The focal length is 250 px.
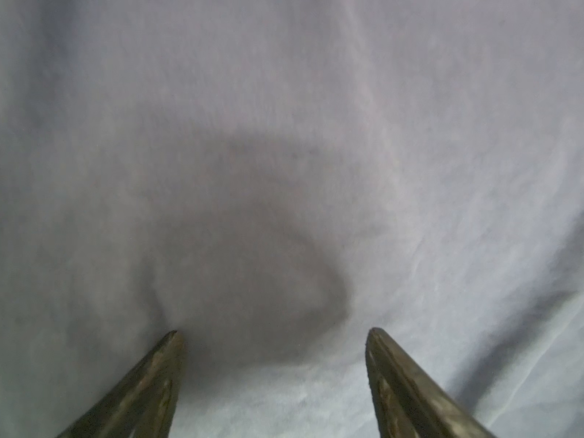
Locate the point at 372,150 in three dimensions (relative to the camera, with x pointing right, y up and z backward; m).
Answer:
(0.037, 0.030, -0.117)

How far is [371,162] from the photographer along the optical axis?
4.61 inches

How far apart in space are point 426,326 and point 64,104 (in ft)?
0.617

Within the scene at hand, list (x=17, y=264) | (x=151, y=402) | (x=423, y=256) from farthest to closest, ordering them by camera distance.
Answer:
(x=423, y=256) > (x=17, y=264) > (x=151, y=402)

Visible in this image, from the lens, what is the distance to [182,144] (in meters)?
0.099

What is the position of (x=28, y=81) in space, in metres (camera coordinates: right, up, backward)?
(-0.101, 0.049, -0.085)

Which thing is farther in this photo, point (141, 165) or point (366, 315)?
point (366, 315)

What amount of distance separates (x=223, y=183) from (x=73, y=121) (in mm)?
62

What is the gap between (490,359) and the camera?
5.67 inches

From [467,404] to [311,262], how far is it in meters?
0.120

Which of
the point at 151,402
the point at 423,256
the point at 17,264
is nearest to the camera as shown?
the point at 151,402

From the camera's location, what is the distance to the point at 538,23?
13.1cm

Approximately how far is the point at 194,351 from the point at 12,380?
0.074 m

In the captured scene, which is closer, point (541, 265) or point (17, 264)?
point (17, 264)

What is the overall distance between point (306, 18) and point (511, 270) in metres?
0.159

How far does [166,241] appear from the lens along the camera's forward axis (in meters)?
0.101

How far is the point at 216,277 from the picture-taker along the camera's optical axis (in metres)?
0.107

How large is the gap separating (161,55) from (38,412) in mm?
150

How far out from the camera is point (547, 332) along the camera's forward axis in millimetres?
152

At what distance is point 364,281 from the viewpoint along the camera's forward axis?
0.122m

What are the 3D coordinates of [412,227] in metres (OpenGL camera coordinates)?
(0.059, -0.004, -0.125)

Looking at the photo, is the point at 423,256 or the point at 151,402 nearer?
the point at 151,402

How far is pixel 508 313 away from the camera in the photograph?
143 millimetres
